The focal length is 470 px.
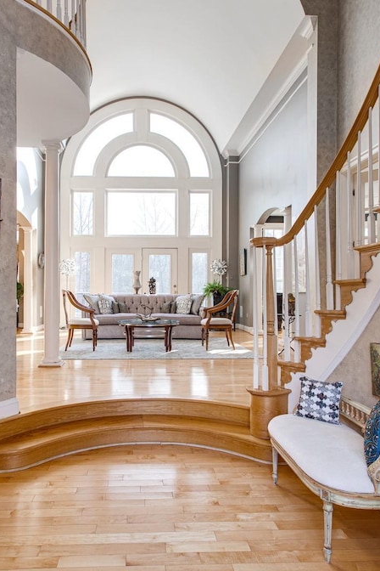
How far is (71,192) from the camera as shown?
38.5 ft

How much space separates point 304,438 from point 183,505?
84 cm

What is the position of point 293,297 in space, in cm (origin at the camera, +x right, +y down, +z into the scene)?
(198, 25, 924)

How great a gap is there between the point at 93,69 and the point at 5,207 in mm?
7314

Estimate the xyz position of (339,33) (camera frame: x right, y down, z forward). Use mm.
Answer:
(1796, -3032, 5907)

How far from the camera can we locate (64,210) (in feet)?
38.2

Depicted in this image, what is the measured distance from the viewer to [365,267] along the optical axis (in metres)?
3.17

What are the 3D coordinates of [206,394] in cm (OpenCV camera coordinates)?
(15, 103, 442)

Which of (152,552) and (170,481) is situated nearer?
(152,552)

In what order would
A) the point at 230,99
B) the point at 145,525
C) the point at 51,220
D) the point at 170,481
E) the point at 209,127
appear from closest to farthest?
the point at 145,525
the point at 170,481
the point at 51,220
the point at 230,99
the point at 209,127

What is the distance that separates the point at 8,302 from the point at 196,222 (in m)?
8.84

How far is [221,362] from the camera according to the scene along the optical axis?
21.0ft

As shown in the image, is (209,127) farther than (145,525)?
Yes

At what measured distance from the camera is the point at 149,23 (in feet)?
28.9

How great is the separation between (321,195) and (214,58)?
6355mm

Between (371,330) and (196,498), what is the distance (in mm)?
1559

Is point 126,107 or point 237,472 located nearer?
point 237,472

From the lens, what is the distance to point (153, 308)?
1031 centimetres

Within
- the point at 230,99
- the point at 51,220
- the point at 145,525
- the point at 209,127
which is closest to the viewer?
the point at 145,525

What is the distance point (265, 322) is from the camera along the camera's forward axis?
12.3 ft

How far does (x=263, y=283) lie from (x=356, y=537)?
195cm

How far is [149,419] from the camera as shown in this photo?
163 inches

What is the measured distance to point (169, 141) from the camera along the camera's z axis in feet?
39.8
